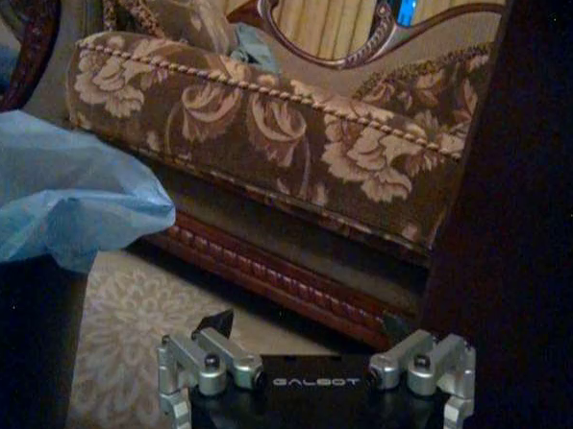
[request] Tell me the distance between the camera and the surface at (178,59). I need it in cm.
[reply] around 72.2 centimeters
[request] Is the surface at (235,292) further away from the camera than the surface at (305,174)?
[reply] yes
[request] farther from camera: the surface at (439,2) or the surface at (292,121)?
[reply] the surface at (439,2)
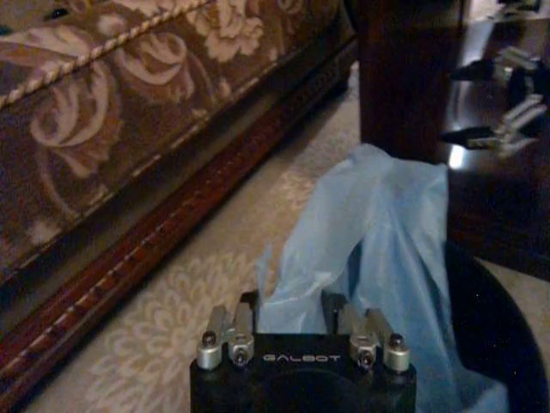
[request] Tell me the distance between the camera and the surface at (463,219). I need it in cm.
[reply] around 58.1 centimeters
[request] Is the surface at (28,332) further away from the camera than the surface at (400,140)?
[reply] no
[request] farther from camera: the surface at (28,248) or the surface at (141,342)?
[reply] the surface at (141,342)
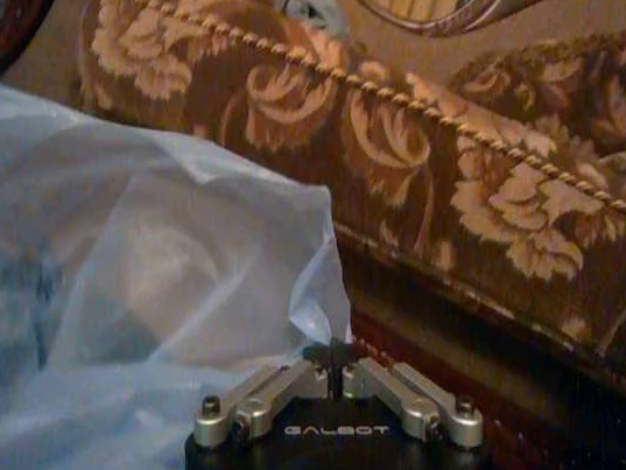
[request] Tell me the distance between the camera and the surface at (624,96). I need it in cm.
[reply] around 109.4 centimeters
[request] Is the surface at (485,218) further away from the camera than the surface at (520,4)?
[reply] no
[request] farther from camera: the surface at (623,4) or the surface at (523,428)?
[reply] the surface at (623,4)
